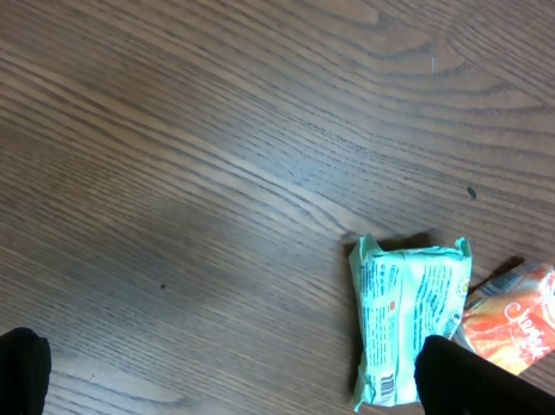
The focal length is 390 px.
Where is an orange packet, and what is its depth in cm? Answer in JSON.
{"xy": [523, 316], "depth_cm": 24.8}
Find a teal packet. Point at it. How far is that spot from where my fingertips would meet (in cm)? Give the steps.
Where the fingertips would meet: pixel (225, 353), depth ≈ 9.5 cm
Teal packet: pixel (412, 280), depth ≈ 23.8 cm
Forward = object depth - fingertip depth = 23.8 - 9.5 = 14.3 cm
Right of the fingertips ≈ 11.4 cm
Down from the fingertips ≈ 0.6 cm
Distance = √(forward² + right² + down²) = √(14.3² + 11.4² + 0.6²) = 18.3 cm
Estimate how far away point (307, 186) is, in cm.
25.5
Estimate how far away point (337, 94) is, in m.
0.25
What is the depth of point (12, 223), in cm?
24.2
